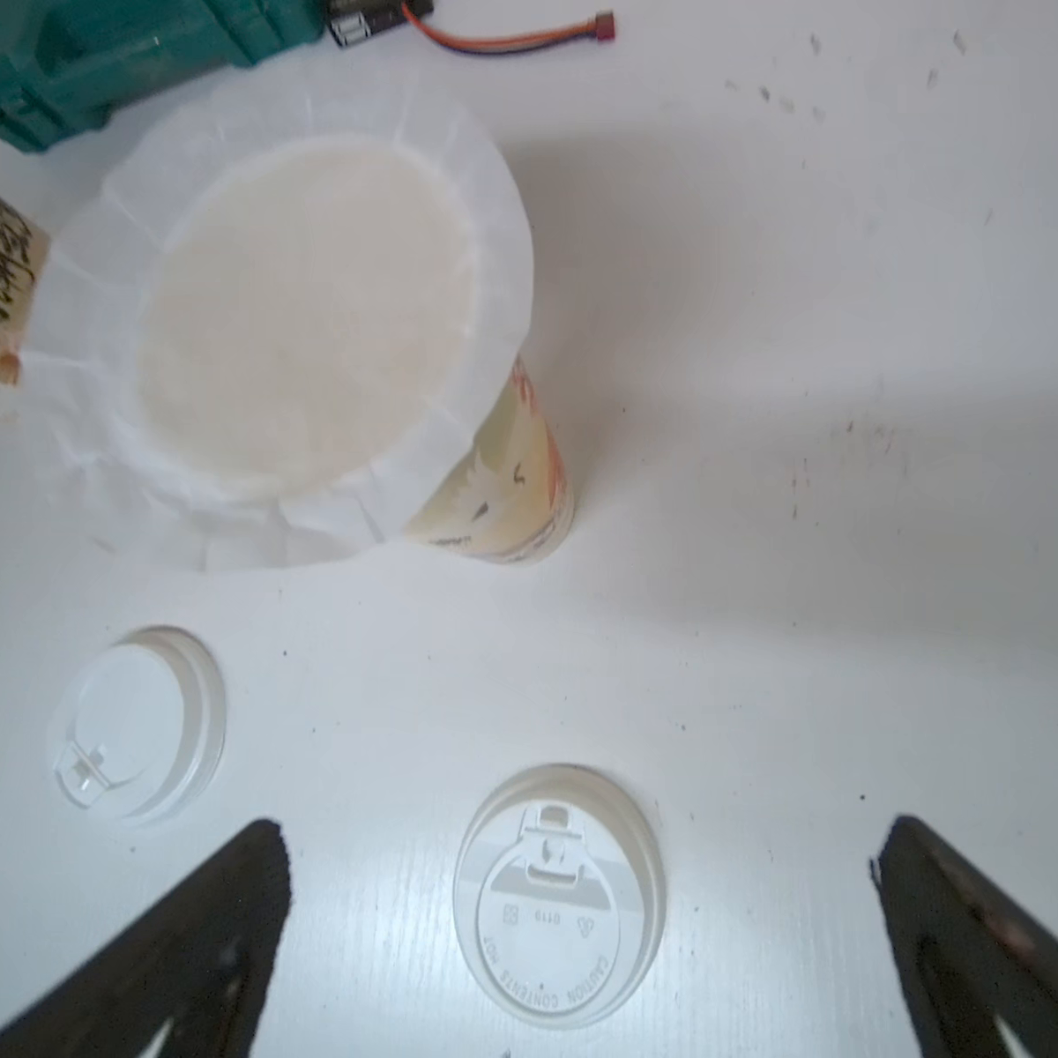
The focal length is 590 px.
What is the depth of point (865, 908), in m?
0.237
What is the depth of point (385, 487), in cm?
12.4
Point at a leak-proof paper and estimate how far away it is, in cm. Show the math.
Position in the image: (307, 313)
Edges: (95, 539), (466, 111)
Size in pixels = √((466 - 95)² + (539 - 111)²) = 566 px
Real size ≈ 12.3 cm
Distance from the camera = focal length × real size / size in pixels = 590 × 12.3 / 566 = 12.8 cm
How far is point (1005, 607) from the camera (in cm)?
25.3
